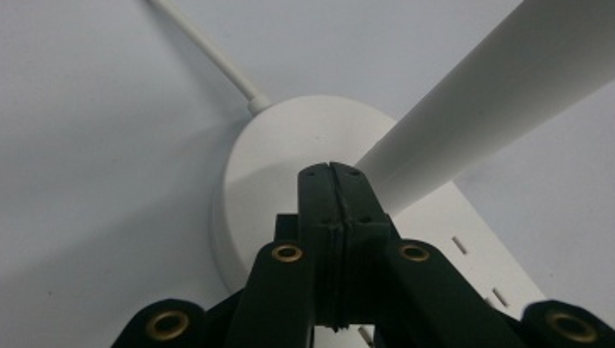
1. What depth does the camera see point [288, 242] at (centimeters)?
7
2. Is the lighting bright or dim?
The lighting is rather dim, with soft shadows on the pale surface.
3. Could you estimate how far point [137, 65] is from the camera (centimeters)?
16
4. How far from the camera would you say point [495, 299] is (centimeters)?
14
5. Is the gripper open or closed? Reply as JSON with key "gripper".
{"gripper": "closed"}
6. Say which is nearer to the lens: the tube near [512, 78] or point [115, 183].
tube near [512, 78]
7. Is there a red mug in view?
No, there is no red mug in view.
